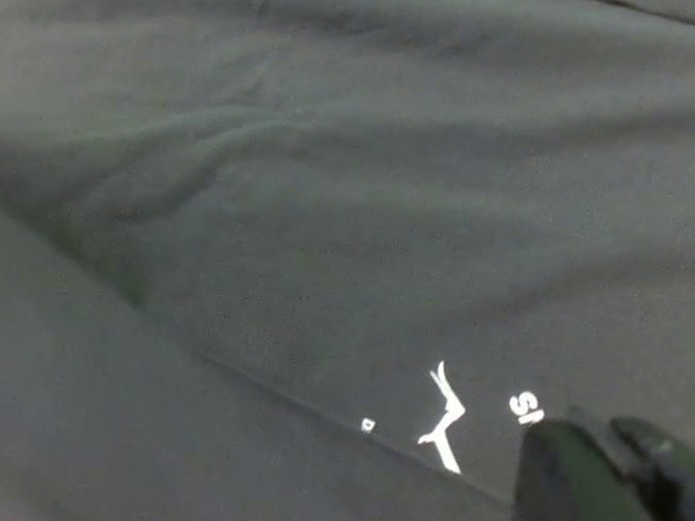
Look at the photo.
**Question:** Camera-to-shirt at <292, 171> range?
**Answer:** roughly 38.6 centimetres

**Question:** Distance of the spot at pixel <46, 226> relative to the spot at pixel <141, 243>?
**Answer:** roughly 4.5 centimetres

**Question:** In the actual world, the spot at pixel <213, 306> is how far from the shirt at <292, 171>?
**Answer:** roughly 6.7 centimetres

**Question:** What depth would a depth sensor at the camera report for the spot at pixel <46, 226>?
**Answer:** roughly 38.6 centimetres

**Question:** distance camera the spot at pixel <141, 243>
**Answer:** roughly 37.8 centimetres

